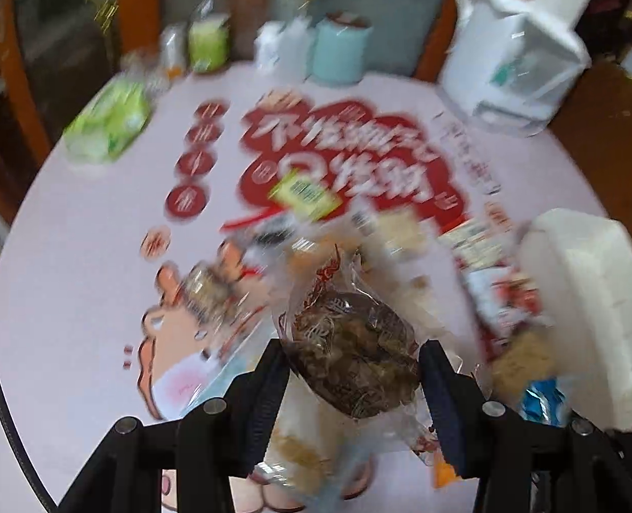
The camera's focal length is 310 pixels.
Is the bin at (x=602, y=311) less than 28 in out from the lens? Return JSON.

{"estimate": true}

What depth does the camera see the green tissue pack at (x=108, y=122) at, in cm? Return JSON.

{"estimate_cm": 37}

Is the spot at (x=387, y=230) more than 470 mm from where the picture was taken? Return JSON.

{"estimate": false}

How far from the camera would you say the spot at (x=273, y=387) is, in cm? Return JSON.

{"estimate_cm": 10}

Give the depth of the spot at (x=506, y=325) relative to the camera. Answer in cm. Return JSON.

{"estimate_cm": 27}

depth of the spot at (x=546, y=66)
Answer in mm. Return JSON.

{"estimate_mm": 424}

